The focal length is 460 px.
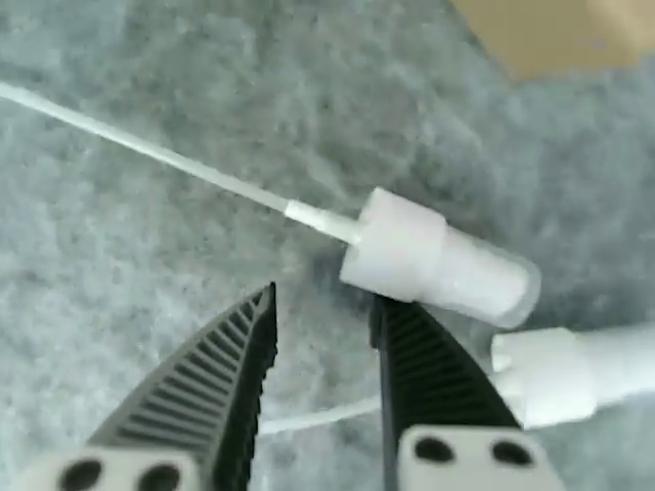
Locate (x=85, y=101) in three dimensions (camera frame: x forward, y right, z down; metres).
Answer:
(0.115, -0.060, -0.037)

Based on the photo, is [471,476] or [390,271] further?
[390,271]

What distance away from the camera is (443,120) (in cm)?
11.0

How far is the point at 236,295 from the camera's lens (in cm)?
12.6

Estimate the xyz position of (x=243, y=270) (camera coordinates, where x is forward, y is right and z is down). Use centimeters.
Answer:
(12.3, -2.2, 0.5)

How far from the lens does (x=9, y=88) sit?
0.114 m

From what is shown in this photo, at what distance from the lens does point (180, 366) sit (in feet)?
0.316

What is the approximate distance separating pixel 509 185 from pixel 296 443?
93 mm

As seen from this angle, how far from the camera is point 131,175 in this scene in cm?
12.0

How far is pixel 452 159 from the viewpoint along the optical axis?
0.370ft

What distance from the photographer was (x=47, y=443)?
144 mm

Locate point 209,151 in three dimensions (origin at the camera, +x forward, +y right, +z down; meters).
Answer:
(0.117, -0.030, -0.025)

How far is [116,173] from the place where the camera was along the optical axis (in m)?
0.120

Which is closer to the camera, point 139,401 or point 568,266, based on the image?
point 139,401

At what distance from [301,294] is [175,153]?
48 mm

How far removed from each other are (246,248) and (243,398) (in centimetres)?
4.2

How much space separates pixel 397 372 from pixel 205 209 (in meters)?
0.064

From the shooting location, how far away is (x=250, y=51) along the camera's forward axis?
4.34 inches

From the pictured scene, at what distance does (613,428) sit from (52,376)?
0.531ft

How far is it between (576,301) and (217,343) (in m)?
0.093

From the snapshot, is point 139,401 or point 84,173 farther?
point 84,173
